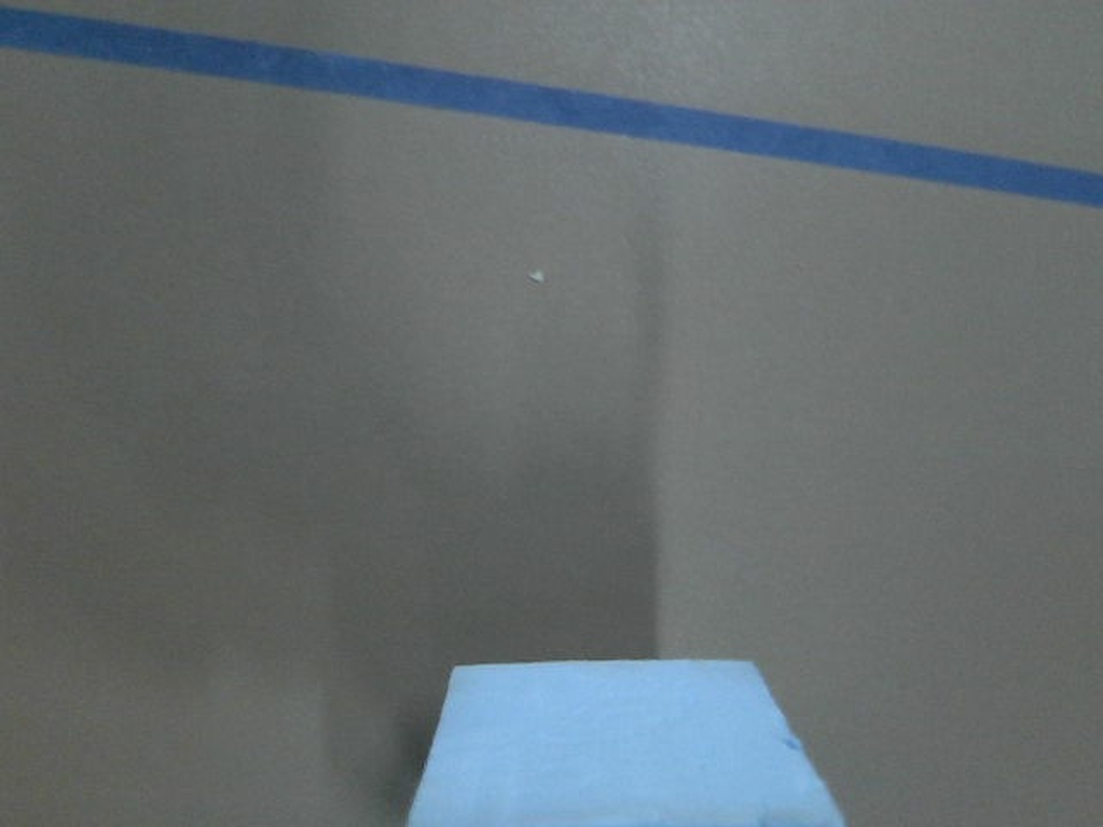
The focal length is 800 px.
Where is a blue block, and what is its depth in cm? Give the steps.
Location: (573, 741)
Edges: (433, 743), (798, 743)
Apparent size = 798 - 433 = 365 px
True size ≈ 6.2 cm
Depth = focal length · true size / apparent size = 800 · 6.2 / 365 = 13.6 cm
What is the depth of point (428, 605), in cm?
19.8
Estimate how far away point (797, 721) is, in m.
0.212
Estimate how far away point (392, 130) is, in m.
0.200
